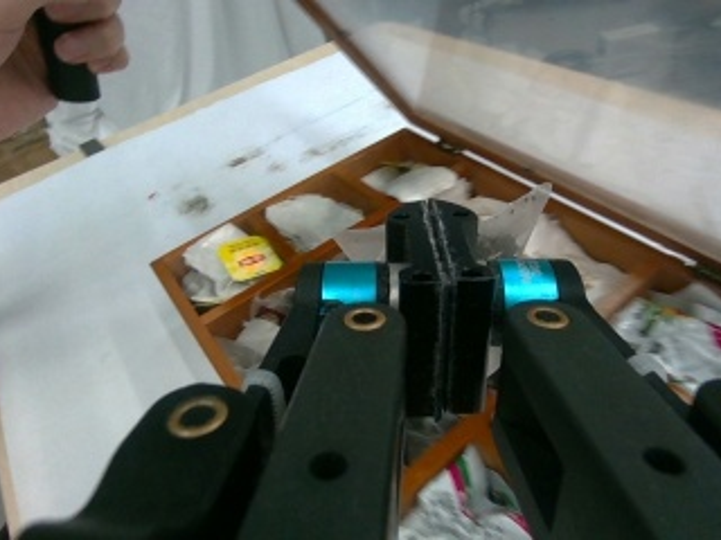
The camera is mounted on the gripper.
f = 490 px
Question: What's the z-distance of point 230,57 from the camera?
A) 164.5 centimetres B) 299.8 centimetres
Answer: A)

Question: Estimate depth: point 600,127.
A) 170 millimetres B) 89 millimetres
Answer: A)

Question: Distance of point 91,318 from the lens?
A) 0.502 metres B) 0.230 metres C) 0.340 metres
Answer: C)

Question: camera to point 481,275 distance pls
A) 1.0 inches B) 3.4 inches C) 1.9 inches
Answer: B)

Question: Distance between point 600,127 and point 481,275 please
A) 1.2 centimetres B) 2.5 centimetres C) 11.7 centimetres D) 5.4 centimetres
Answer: C)

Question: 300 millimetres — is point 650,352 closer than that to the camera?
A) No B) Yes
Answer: B)

